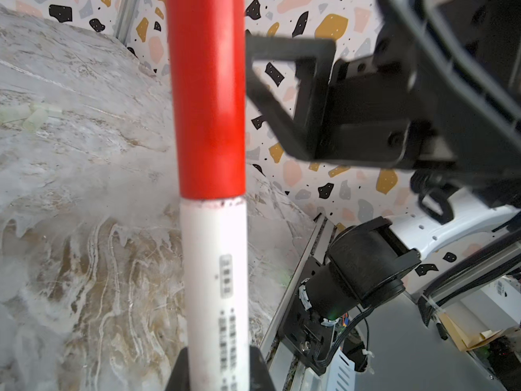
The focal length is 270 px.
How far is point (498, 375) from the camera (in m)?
0.597
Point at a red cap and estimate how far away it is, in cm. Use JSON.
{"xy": [203, 2], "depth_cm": 4.8}
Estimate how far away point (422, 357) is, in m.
0.488
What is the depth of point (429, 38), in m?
0.077
